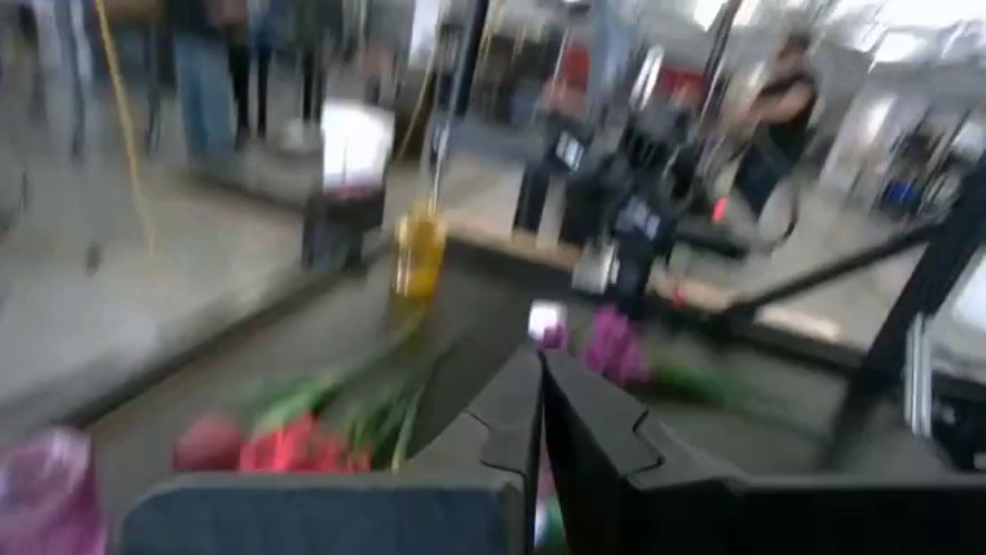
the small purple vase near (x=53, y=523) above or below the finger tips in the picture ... below
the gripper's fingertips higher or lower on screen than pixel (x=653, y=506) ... higher
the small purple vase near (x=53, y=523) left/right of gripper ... left
